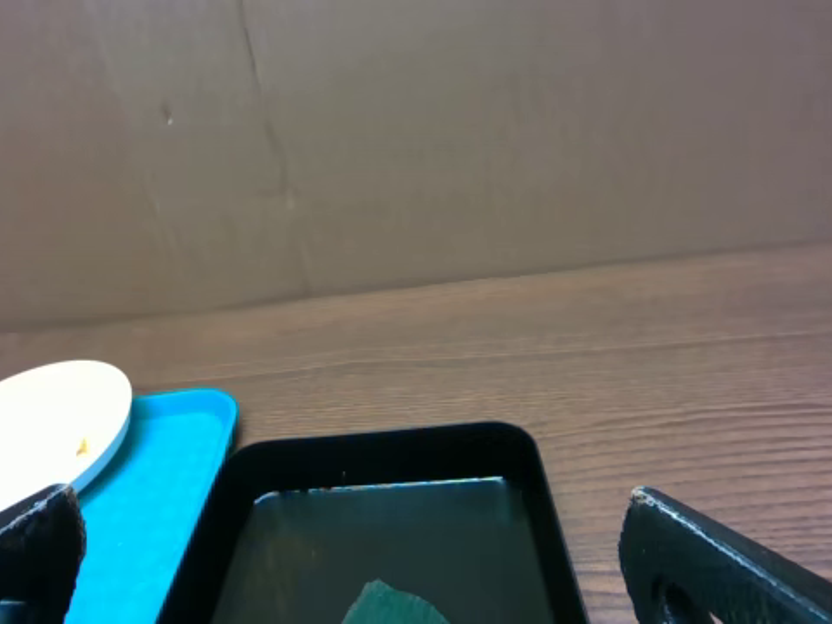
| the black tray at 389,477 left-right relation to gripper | right |
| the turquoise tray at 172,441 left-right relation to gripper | left |
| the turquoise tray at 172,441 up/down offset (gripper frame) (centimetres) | down 21 |
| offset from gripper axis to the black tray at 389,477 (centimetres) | right 2, down 17 |
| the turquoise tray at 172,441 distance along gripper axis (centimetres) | 29 |
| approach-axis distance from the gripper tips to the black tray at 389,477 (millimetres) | 207 |
